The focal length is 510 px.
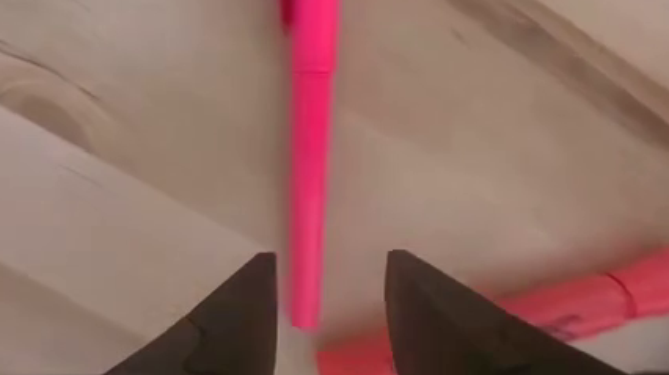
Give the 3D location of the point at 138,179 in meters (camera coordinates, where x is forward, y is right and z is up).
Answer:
(0.138, -0.055, 0.002)

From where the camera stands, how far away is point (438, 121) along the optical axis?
14.9 cm

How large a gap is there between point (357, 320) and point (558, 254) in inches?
2.65

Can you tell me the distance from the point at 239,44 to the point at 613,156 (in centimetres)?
11.6

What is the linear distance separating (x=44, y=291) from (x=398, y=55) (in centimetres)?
12.3

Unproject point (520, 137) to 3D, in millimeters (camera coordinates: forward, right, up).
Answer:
(154, 54, 15)

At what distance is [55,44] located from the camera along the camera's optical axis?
12.4 centimetres

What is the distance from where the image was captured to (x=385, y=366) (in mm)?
152

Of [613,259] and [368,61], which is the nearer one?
[368,61]

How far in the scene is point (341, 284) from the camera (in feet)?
0.522

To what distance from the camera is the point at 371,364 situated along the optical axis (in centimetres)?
15.3

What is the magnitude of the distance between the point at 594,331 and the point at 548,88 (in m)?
0.074

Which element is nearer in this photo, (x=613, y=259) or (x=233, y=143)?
(x=233, y=143)

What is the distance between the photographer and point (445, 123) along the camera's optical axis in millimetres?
149

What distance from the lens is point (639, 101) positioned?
0.515ft

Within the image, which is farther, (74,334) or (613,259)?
(613,259)

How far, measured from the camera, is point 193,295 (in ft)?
0.498
